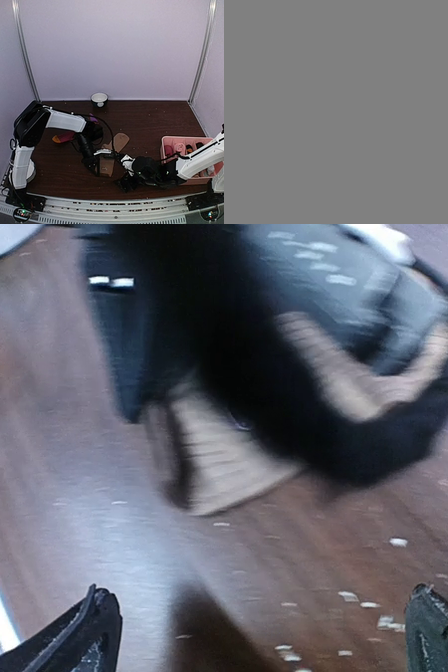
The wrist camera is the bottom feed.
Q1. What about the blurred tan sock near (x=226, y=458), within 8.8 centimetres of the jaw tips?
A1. yep

